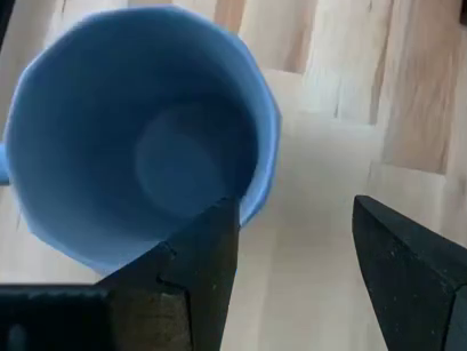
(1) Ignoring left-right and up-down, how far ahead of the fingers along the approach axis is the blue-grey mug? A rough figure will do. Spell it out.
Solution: Nine centimetres.
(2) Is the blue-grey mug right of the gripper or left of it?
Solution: Left.
